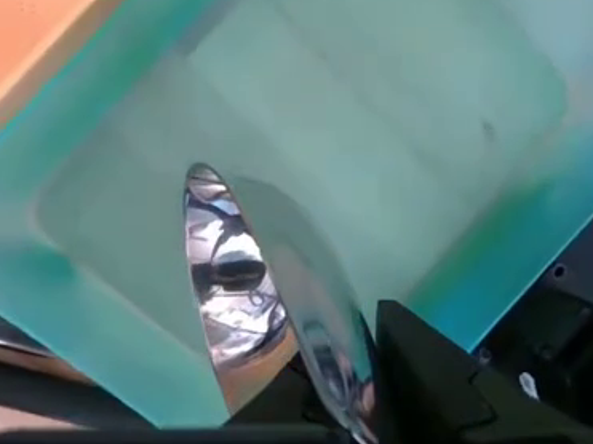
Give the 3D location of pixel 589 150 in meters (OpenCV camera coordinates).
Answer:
(0.147, -0.036, 0.252)

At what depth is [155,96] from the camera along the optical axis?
0.24m

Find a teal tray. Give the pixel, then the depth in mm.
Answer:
(342, 95), 250 mm

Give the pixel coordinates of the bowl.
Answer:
(374, 126)

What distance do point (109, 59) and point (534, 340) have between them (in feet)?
0.71

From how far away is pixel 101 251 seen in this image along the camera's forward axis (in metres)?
0.24

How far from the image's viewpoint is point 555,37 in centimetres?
26.1

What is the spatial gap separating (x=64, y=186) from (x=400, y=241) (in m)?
0.16

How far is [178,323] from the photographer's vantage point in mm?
251

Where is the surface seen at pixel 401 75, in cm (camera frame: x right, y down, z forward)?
(5.2, -7.1, 25.3)

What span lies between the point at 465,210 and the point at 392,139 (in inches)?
2.14

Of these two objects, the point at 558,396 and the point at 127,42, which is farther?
the point at 127,42

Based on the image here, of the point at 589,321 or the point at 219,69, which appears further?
the point at 219,69

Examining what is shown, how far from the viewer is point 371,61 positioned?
9.82 inches

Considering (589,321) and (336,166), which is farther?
(336,166)

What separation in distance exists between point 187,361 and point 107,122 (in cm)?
11.7

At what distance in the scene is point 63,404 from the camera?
0.775 ft

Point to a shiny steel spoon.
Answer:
(234, 296)

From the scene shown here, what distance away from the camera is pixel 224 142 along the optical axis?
244mm

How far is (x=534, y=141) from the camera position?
0.876 ft
